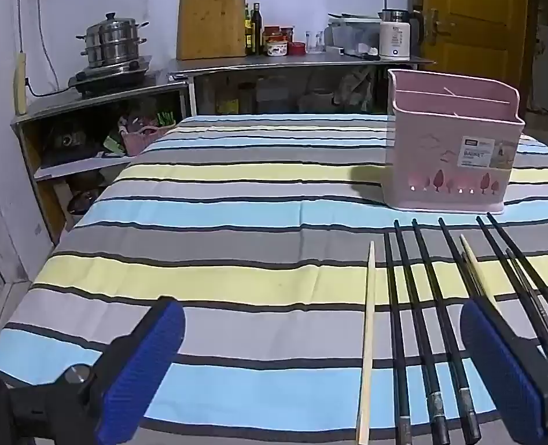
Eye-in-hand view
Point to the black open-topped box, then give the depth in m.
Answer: Not in frame
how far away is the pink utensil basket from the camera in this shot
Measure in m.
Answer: 0.323 meters
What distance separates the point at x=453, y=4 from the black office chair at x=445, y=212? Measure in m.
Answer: No black office chair visible
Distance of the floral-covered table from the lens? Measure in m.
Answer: Not in this picture
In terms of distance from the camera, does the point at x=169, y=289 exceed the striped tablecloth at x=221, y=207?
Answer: No
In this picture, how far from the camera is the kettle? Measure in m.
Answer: 1.330 meters
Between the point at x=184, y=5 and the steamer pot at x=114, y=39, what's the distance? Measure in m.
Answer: 0.442 meters
